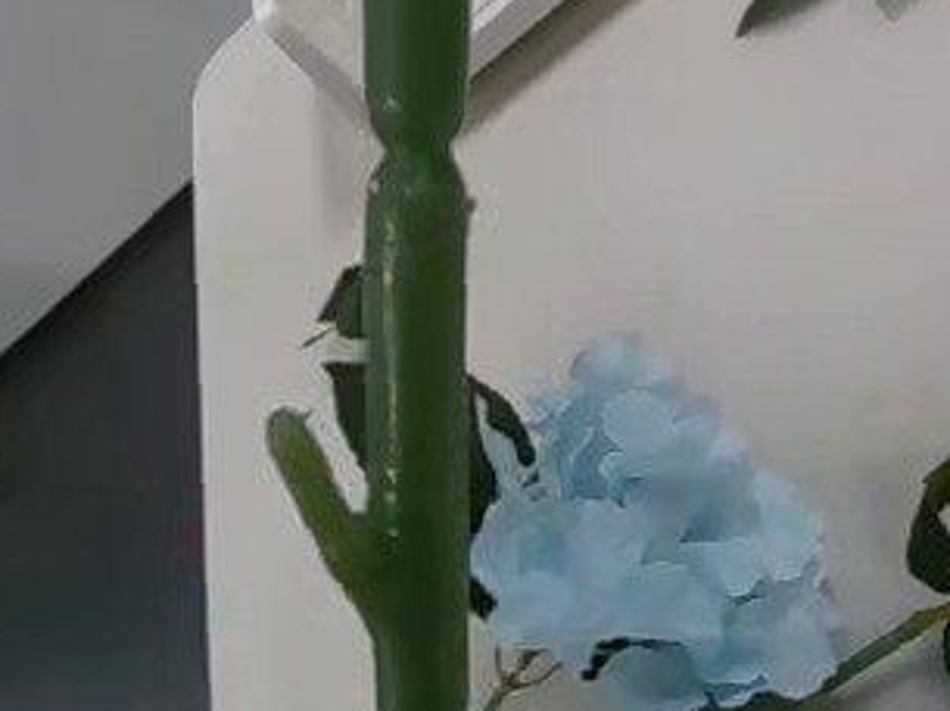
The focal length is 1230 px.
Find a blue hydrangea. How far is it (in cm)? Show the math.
Location: (643, 544)
Edges: (537, 453), (767, 690)
Span in the image = √((767 - 537)² + (690 - 453)²) = 330 px
Actual span ≈ 9.3 cm
Distance from the camera = focal length · actual span / span in the image = 1230 · 9.3 / 330 = 34.7 cm
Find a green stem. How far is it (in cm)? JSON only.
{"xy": [914, 628], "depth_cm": 35.9}
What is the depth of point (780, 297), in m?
0.47
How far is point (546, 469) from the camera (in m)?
0.36
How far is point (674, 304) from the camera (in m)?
0.51
